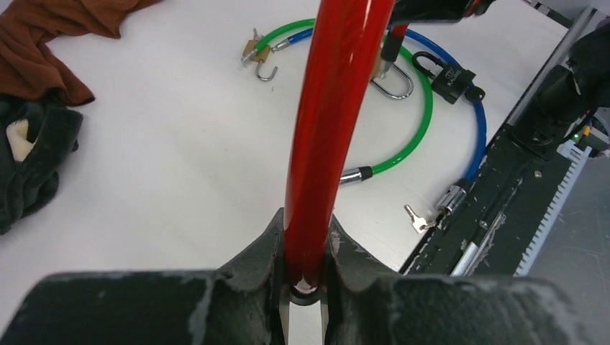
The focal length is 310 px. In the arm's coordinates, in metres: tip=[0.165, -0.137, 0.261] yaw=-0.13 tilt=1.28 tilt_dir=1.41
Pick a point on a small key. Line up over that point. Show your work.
Small key: pixel (420, 223)
Spot straight below the gripper: (305, 212)
Error right in the image: about 0.173 m
Error up in the image: about 0.057 m (measured parallel to the ground, though from here the point appears below the landing spot)
Image right, in the arm's axes = (cos(yaw), sin(yaw)) = (cos(-0.13), sin(-0.13)) = (0.992, -0.130)
Image up, in the arm's axes = (-sin(yaw), cos(yaw)) = (0.130, 0.992)
Move = error right * image right + error up * image up = 0.173 * (0.992, -0.130) + 0.057 * (0.130, 0.992) = (0.179, 0.034) m
Goal = tip + move = (0.165, -0.137) + (0.179, 0.034) = (0.344, -0.103) m
Distance to move = sqrt(0.179^2 + 0.034^2) = 0.182 m
Lined up already (within 0.02 m)? 0.182 >= 0.02, so no
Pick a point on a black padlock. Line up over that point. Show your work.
Black padlock: pixel (452, 82)
Spot straight below the gripper: (305, 212)
Error right in the image: about 0.247 m
Error up in the image: about 0.276 m
Image right, in the arm's axes = (cos(yaw), sin(yaw)) = (cos(-0.13), sin(-0.13)) = (0.992, -0.130)
Image up, in the arm's axes = (-sin(yaw), cos(yaw)) = (0.130, 0.992)
Move = error right * image right + error up * image up = 0.247 * (0.992, -0.130) + 0.276 * (0.130, 0.992) = (0.281, 0.242) m
Goal = tip + move = (0.165, -0.137) + (0.281, 0.242) = (0.446, 0.105) m
Distance to move = sqrt(0.281^2 + 0.242^2) = 0.371 m
Lined up already (within 0.02 m)? 0.371 >= 0.02, so no
